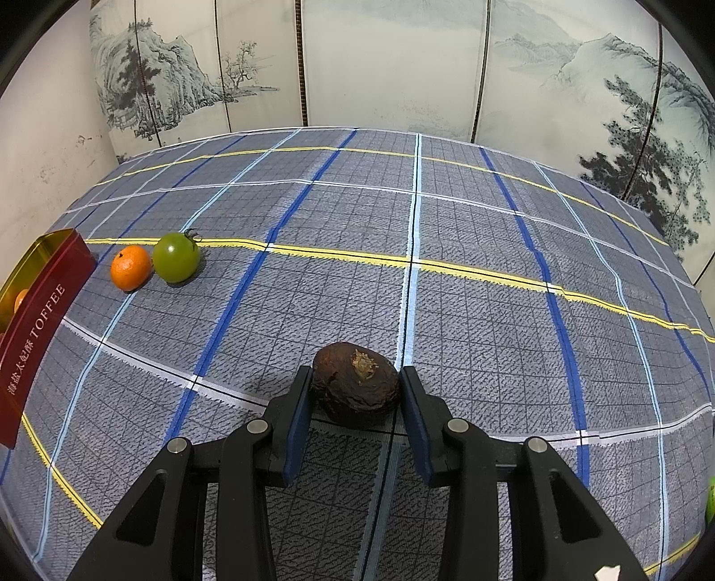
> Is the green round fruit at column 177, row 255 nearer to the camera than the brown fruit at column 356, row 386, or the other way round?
the brown fruit
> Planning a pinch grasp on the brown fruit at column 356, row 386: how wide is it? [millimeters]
35 mm
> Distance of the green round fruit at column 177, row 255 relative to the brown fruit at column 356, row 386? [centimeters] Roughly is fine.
14 cm
